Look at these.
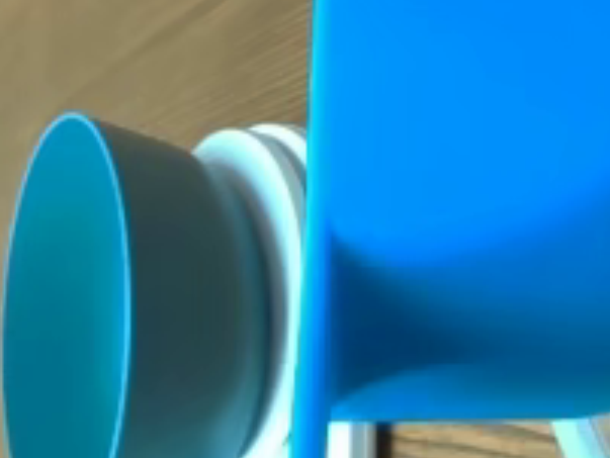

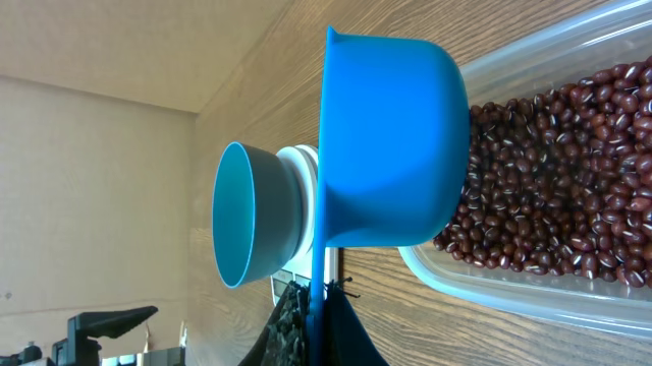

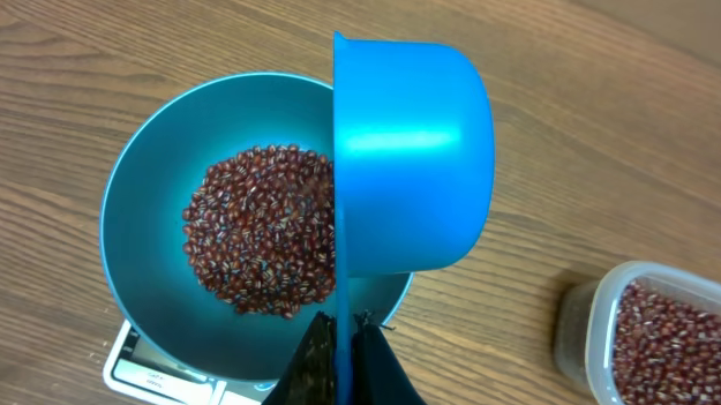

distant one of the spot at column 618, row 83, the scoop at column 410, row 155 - The spot at column 618, row 83
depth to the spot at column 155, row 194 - 0.222 m
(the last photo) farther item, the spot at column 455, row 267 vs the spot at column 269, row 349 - The spot at column 455, row 267
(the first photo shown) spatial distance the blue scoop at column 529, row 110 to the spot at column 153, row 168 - 0.278 m
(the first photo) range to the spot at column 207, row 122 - 0.524 m
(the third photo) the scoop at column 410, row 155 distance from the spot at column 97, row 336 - 0.280 m
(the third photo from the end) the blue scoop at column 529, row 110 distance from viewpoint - 0.080 m
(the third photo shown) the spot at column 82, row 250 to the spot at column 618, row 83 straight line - 0.515 m
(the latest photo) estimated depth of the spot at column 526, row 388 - 0.311 m
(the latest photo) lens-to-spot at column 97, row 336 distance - 0.259 m
